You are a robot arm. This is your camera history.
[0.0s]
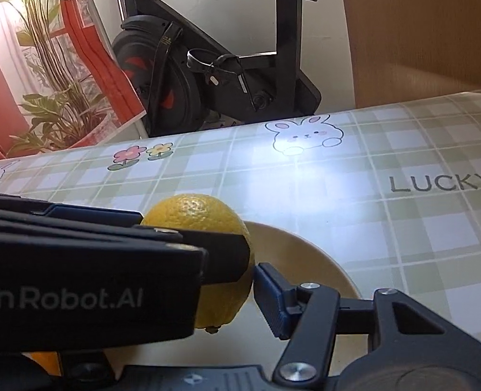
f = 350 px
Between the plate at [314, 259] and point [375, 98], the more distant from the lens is point [375, 98].
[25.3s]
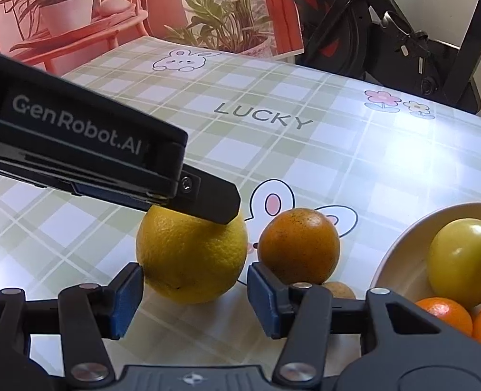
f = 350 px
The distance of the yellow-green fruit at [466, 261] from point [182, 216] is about 139 mm.
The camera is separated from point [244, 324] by 173 mm.
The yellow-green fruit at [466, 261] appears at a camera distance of 144 mm.
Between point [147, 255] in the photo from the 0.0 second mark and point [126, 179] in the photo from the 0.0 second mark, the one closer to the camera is point [147, 255] in the photo from the 0.0 second mark.
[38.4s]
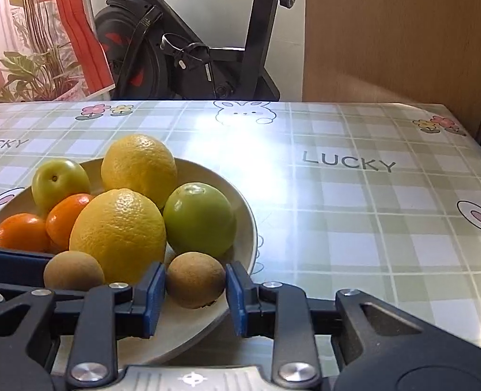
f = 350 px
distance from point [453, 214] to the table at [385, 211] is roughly 64 mm
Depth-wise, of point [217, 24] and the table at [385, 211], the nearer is the table at [385, 211].
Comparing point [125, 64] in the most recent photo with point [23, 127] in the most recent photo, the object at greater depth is point [125, 64] in the most recent photo.
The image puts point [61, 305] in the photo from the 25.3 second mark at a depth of 78 mm.
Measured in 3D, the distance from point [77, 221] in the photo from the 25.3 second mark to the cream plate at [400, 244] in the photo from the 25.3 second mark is 204 mm.
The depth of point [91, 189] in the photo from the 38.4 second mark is 267 mm.
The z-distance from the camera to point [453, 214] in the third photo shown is 258 mm.
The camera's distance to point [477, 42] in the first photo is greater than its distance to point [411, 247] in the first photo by 140 mm.
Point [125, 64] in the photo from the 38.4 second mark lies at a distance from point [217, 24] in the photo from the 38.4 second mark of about 395 mm.
